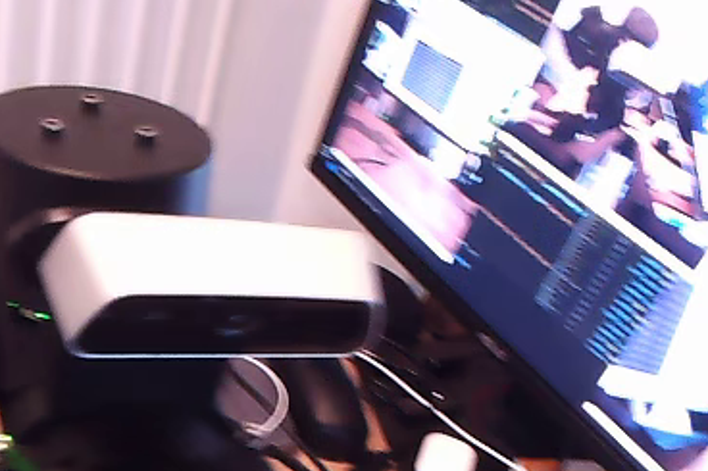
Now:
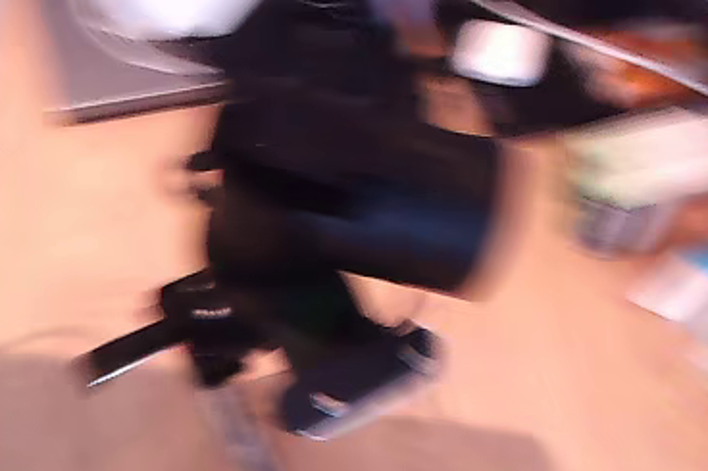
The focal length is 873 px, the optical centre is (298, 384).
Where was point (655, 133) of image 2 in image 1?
out of view
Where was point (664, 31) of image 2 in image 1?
[575, 465]
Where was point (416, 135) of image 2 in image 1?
moved
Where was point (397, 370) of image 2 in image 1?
moved
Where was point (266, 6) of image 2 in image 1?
moved
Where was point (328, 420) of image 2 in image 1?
out of view
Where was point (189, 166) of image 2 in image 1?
moved
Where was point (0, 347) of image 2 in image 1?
out of view
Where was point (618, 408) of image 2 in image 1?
out of view
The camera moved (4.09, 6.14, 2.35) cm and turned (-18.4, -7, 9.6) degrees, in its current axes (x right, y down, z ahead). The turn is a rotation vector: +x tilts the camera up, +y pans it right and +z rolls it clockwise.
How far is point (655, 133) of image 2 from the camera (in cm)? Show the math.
Same point in image 1: out of view, so can't triangulate
Depth by eye ≈ 62.4 cm
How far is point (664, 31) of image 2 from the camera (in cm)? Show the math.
Same point in image 1: (575, 465)
Lens distortion: small
With the camera's turn undone = (575, 465) rotated by (18.4, 7, -9.6) degrees = (695, 117)
Parallax in y = 117 − 31 = 86 px
Pixels from centre = 117 − 384 = -267 px
Depth = (focal length × move down − pixels from centre × move ahead) / parallax = (873 × 6.14 − (-267) × 2.35) / 86 = (5360.22 − (-627.45)) / 86 = 5987.67 / 86 = 69.6 cm
